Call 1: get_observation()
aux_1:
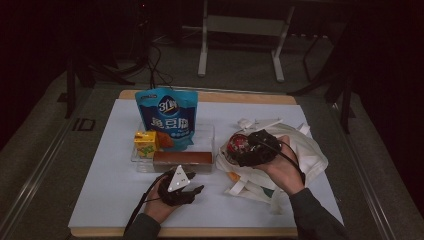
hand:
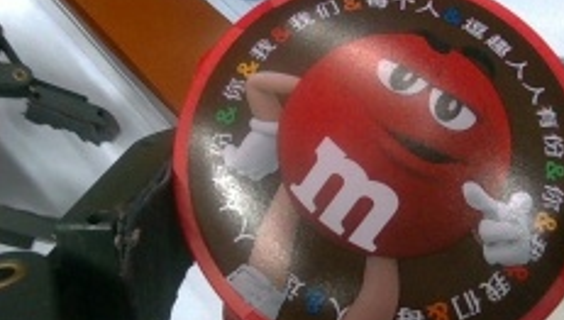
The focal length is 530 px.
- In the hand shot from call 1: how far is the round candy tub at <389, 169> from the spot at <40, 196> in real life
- 0.241 metres
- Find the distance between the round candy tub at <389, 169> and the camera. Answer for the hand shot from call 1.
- 0.082 metres
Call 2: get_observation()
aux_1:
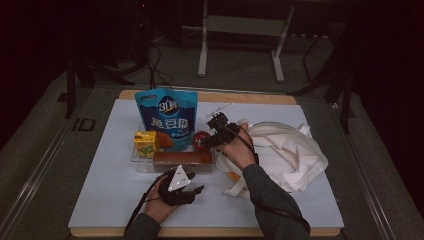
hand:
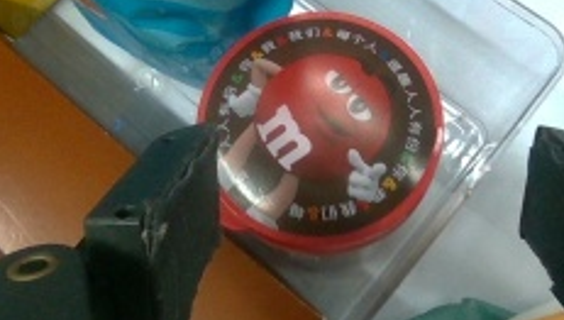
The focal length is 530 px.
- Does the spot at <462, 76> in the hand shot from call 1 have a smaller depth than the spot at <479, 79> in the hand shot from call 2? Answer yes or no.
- Yes
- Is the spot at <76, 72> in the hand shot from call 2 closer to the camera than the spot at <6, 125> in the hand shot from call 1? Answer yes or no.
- Yes
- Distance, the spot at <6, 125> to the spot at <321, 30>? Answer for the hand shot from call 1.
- 0.257 metres
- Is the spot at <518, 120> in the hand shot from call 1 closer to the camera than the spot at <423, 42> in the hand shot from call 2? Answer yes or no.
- Yes
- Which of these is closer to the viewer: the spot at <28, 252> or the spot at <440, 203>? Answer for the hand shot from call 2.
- The spot at <28, 252>
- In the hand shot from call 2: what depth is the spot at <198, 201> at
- 0.086 metres
